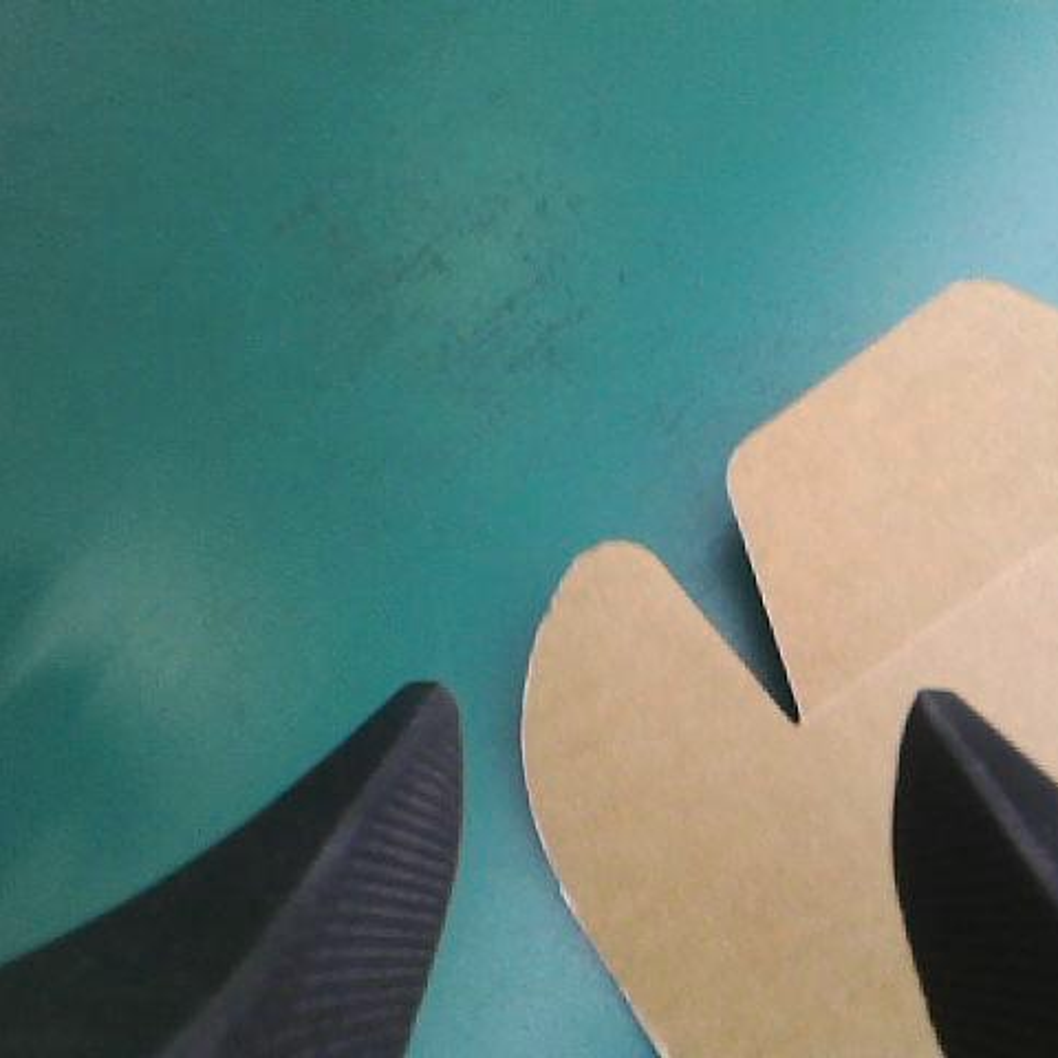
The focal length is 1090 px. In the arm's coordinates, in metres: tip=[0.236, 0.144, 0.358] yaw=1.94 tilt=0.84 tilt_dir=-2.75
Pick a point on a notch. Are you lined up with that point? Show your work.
Notch: pixel (790, 702)
Where the gripper would land, going straight down: (679, 949)
Offset right in the image ~ 0.040 m
Offset up in the image ~ 0.085 m
Image right, in the arm's axes = (cos(yaw), sin(yaw)) = (cos(1.94), sin(1.94)) = (-0.361, 0.933)
Image up, in the arm's axes = (-sin(yaw), cos(yaw)) = (-0.933, -0.361)
Move = offset right * image right + offset up * image up = 0.040 * (-0.361, 0.933) + 0.085 * (-0.933, -0.361) = (-0.094, 0.007) m
New position = tip + move = (0.236, 0.144) + (-0.094, 0.007) = (0.142, 0.151) m
Distance to move = sqrt((-0.094)**2 + 0.007**2) = 0.094 m
Lined up (within 0.02 m)? 0.094 >= 0.02, so no
